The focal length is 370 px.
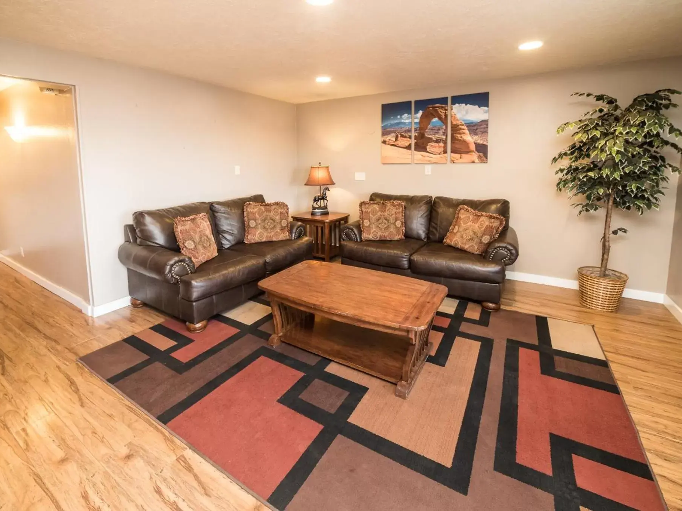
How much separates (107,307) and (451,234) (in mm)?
3507

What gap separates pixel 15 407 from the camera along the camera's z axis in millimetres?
2074

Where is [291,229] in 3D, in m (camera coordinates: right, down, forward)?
(-0.58, -0.31, 4.36)

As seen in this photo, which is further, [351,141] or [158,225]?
[351,141]

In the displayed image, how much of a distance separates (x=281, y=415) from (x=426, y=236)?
2.95 meters

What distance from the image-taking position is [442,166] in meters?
4.60

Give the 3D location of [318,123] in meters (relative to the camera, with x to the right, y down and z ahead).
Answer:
(-0.33, -1.93, 5.43)

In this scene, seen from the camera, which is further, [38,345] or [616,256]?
[616,256]

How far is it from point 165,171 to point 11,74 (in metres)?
1.36

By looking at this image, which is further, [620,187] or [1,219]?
[1,219]

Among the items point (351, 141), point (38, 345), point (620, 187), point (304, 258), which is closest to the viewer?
point (38, 345)

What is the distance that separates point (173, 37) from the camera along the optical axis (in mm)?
2632

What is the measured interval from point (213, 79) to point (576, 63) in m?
3.55

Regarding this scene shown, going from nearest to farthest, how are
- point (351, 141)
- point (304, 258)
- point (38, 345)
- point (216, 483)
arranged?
point (216, 483) → point (38, 345) → point (304, 258) → point (351, 141)

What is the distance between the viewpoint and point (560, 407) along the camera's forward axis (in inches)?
84.2

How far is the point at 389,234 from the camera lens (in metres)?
4.32

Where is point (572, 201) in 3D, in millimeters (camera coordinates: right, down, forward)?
(2437, -568, 3985)

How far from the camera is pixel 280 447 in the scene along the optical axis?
1.82 m

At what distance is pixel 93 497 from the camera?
1539mm

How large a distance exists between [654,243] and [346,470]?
12.3ft

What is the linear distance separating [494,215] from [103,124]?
3.74 m

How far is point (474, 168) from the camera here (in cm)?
442

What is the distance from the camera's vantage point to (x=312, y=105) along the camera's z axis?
543 centimetres
